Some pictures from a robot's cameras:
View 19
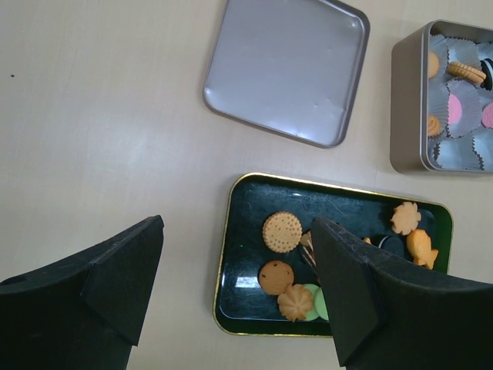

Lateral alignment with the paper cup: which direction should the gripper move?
Right.
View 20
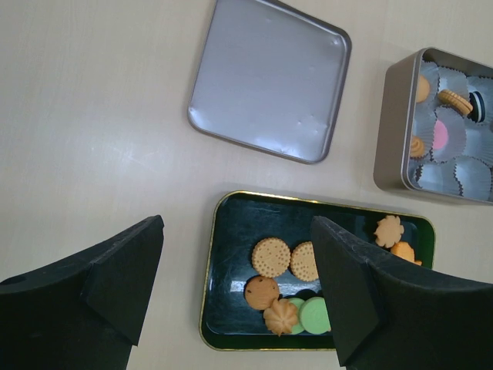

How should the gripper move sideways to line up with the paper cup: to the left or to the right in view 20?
Right.
